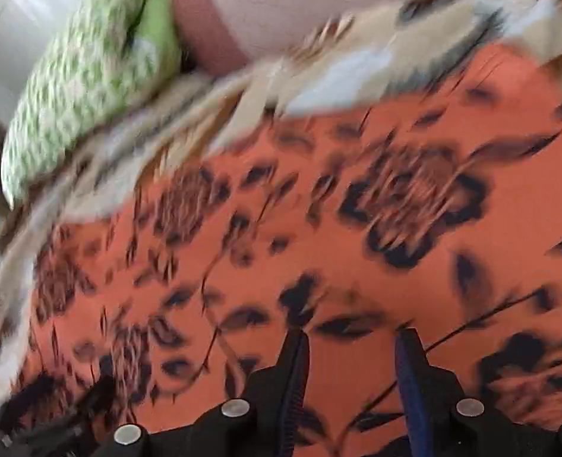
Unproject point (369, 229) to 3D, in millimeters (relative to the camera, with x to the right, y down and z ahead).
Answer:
(44, 0, 179)

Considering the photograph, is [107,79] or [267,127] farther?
[107,79]

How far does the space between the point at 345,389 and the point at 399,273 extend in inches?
2.24

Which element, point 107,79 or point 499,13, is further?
point 107,79

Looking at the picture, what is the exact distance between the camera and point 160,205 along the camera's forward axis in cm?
29.8

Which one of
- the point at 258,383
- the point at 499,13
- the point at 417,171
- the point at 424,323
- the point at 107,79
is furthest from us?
the point at 107,79

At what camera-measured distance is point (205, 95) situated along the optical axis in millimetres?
456

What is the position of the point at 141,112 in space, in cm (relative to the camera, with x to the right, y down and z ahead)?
(-20.8, -16.6, 48.7)

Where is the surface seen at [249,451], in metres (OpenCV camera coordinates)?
(-0.009, 0.046, 0.066)

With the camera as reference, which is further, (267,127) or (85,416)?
(267,127)

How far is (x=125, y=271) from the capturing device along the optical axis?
0.901 ft

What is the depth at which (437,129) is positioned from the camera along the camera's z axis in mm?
191

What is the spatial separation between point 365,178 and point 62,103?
1.670ft

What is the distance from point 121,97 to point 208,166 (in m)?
0.26

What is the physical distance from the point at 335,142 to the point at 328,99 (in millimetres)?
83

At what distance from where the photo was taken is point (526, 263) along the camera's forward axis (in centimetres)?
12.1

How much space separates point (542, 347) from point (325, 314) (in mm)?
96

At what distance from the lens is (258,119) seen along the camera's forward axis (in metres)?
0.34

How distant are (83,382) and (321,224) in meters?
0.22

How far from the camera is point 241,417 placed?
0.07 meters

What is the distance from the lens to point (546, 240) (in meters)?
0.12

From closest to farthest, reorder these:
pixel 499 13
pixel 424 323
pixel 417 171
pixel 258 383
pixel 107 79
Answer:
pixel 258 383, pixel 424 323, pixel 417 171, pixel 499 13, pixel 107 79

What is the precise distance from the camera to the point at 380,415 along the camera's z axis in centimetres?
12.4
